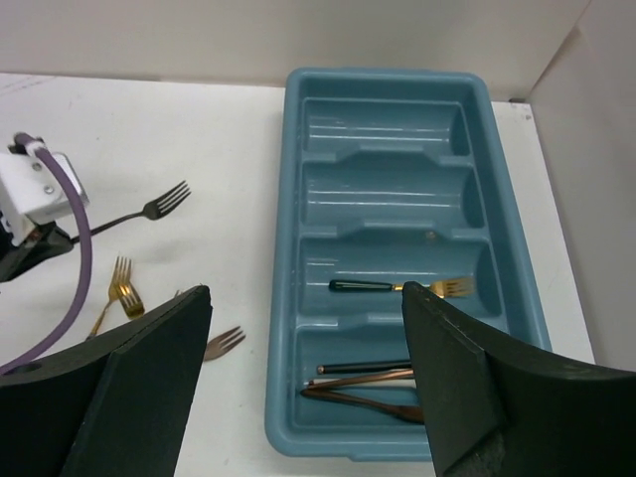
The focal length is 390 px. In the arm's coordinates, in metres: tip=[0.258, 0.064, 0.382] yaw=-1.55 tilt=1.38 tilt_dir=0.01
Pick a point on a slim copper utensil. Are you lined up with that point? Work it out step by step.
Slim copper utensil: at (407, 412)
Going straight down, the gripper lands at: (310, 404)
Error right in the picture ≈ 0.108 m
Error up in the picture ≈ -0.012 m
Picture right, in the arm's axes = (cos(yaw), sin(yaw)) = (cos(-1.55), sin(-1.55)) = (0.021, -1.000)
Picture up, in the arm's axes = (-sin(yaw), cos(yaw)) = (1.000, 0.021)
Move = error right * picture right + error up * picture up = 0.108 * (0.021, -1.000) + (-0.012) * (1.000, 0.021) = (-0.010, -0.108) m
Target = tip + move = (0.258, 0.064) + (-0.010, -0.108) = (0.248, -0.044) m
Length of the move = sqrt((-0.010)^2 + (-0.108)^2) = 0.108 m
Lined up (within 0.02 m)? 0.108 >= 0.02, so no
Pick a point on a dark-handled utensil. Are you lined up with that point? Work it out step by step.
Dark-handled utensil: at (164, 204)
Going straight down, the gripper lands at: (310, 404)
Error right in the picture ≈ -0.167 m
Error up in the picture ≈ 0.200 m
Picture right, in the arm's axes = (cos(yaw), sin(yaw)) = (cos(-1.55), sin(-1.55)) = (0.021, -1.000)
Picture up, in the arm's axes = (-sin(yaw), cos(yaw)) = (1.000, 0.021)
Move = error right * picture right + error up * picture up = -0.167 * (0.021, -1.000) + 0.200 * (1.000, 0.021) = (0.196, 0.171) m
Target = tip + move = (0.258, 0.064) + (0.196, 0.171) = (0.454, 0.235) m
Length of the move = sqrt(0.196^2 + 0.171^2) = 0.260 m
Lined up (within 0.02 m)? 0.260 >= 0.02, so no
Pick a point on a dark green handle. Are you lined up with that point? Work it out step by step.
Dark green handle: at (336, 285)
Going straight down, the gripper lands at: (310, 404)
Error right in the picture ≈ 0.034 m
Error up in the picture ≈ 0.144 m
Picture right, in the arm's axes = (cos(yaw), sin(yaw)) = (cos(-1.55), sin(-1.55)) = (0.021, -1.000)
Picture up, in the arm's axes = (-sin(yaw), cos(yaw)) = (1.000, 0.021)
Move = error right * picture right + error up * picture up = 0.034 * (0.021, -1.000) + 0.144 * (1.000, 0.021) = (0.145, -0.031) m
Target = tip + move = (0.258, 0.064) + (0.145, -0.031) = (0.403, 0.033) m
Length of the move = sqrt(0.145^2 + (-0.031)^2) = 0.148 m
Lined up (within 0.02 m)? 0.148 >= 0.02, so no
